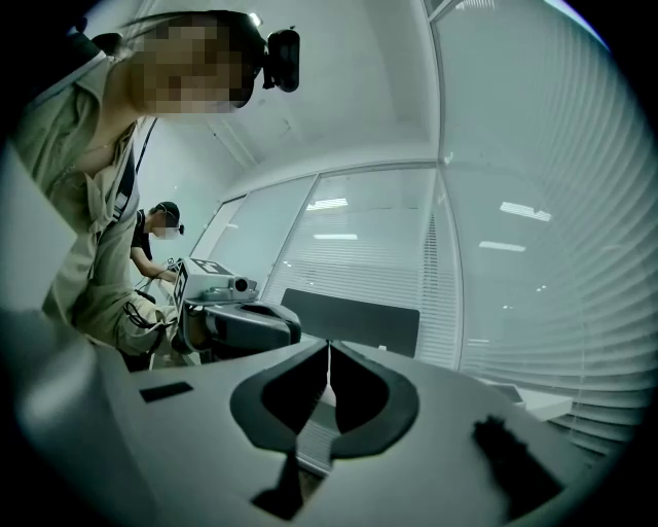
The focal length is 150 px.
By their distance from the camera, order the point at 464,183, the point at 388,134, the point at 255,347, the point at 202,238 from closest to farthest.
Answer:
the point at 255,347 → the point at 464,183 → the point at 388,134 → the point at 202,238

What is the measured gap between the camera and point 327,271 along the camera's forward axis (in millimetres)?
969

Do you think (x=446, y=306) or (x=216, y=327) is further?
(x=446, y=306)

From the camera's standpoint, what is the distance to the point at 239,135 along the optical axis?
211.0 cm

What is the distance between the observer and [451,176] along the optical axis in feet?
2.702

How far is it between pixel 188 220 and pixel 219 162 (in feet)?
3.913

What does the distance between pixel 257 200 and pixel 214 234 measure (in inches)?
30.74

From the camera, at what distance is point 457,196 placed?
78.1cm

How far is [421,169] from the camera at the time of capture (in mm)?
1128

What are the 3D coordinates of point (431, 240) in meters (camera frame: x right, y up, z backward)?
(0.618, 0.128, -0.835)

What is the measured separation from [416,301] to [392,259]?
0.270 meters

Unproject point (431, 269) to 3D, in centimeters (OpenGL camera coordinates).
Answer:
(56.4, -4.2, -76.5)

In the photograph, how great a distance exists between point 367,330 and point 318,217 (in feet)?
2.970

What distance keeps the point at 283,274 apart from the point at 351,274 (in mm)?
486

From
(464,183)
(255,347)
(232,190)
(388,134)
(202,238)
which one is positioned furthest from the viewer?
(232,190)

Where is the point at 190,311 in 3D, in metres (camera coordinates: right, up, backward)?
(-0.149, -0.054, -0.130)

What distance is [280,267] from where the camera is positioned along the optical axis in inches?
43.94

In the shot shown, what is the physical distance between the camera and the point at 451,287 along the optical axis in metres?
0.686

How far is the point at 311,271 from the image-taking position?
39.72 inches

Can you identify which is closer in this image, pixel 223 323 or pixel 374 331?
pixel 223 323

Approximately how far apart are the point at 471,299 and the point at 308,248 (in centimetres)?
101.4

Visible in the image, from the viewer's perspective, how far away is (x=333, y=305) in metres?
0.834

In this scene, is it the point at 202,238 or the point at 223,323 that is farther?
the point at 202,238
